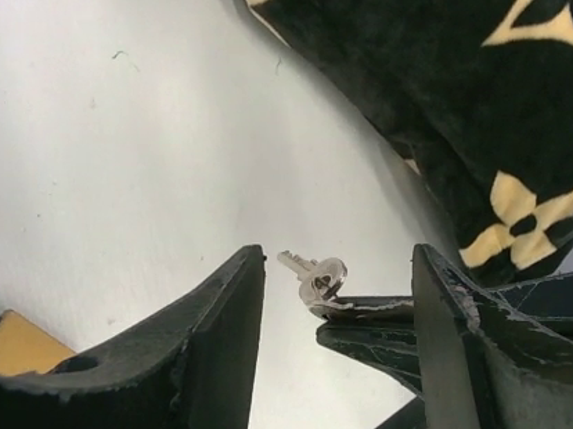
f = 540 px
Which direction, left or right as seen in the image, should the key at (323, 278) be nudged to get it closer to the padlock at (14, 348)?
left
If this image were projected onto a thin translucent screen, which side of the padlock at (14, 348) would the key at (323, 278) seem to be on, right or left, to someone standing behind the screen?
left
